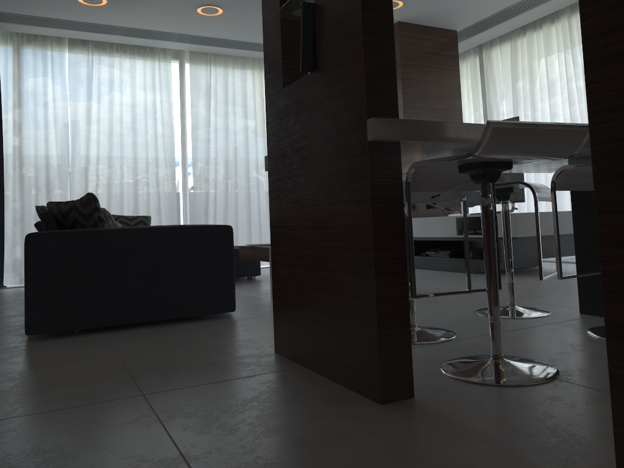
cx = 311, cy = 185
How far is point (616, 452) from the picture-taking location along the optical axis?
0.83 m

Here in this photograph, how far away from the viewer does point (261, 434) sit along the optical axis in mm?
1246

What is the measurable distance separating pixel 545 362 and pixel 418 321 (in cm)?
87

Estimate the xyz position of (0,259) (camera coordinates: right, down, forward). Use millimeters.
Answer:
(-3060, 720, 5284)

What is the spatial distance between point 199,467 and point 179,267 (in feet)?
5.78

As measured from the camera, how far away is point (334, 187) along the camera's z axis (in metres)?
1.63

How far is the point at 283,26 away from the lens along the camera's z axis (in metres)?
1.99

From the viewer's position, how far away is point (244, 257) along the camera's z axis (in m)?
4.07

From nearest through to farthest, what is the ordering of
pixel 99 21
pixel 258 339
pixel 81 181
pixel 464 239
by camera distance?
pixel 464 239, pixel 258 339, pixel 99 21, pixel 81 181

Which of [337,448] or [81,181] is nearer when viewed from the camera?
[337,448]

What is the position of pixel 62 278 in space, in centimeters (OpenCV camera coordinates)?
(-118, 44, 254)

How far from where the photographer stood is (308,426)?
129cm

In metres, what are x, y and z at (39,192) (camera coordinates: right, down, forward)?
(-2.79, 0.07, 5.53)

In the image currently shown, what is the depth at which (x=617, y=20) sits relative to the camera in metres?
0.83

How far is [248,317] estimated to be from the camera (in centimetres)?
289

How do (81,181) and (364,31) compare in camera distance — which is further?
(81,181)

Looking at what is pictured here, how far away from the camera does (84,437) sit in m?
1.27

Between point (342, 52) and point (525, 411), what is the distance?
1074 mm

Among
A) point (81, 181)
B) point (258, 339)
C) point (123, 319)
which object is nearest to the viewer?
point (258, 339)

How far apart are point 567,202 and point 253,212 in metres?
3.48

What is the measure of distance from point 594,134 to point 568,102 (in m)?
5.23

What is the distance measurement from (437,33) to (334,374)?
4915mm

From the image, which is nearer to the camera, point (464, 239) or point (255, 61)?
point (464, 239)
